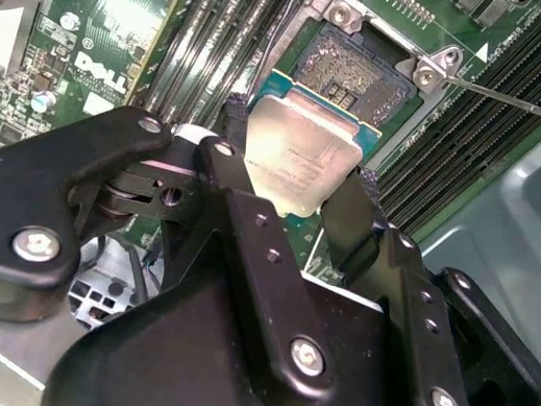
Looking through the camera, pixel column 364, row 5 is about 0.167 meters away.
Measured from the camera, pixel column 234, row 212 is 0.083 meters away.
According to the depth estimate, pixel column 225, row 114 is 0.132 meters from the camera.
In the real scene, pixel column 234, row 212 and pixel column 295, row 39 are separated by 0.119 meters, point to point.
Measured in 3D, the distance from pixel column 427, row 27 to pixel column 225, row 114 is 0.099 meters.
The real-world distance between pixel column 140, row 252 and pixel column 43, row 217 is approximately 0.196 meters.
